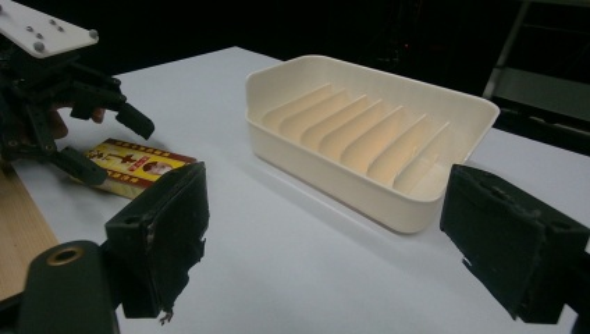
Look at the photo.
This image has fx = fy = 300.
Operator: I need to know: is the spot at (155, 311) nearer the camera than the spot at (420, 132) is?
Robot: yes
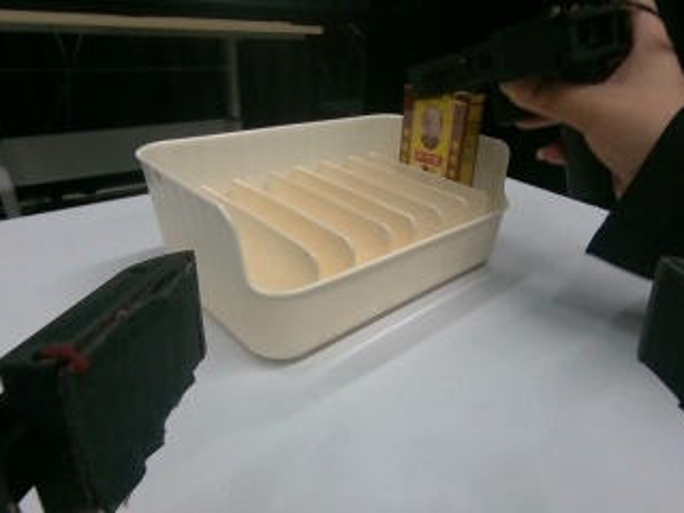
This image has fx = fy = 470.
Operator: I need to know: is the spot at (80, 195) nearer the camera than the spot at (63, 45) is?
Robot: no
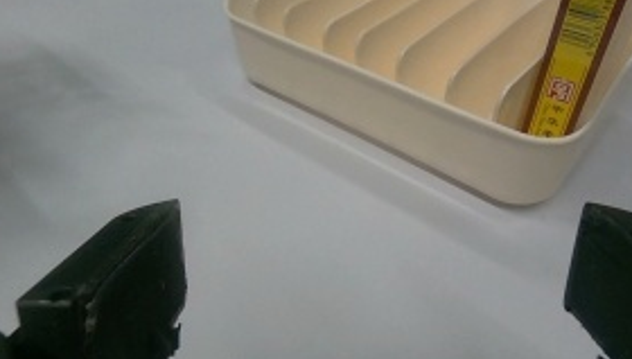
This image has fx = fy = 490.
Operator: I need to know: is the spot at (10, 263) nearer the camera than the spot at (181, 80) is?
Robot: yes
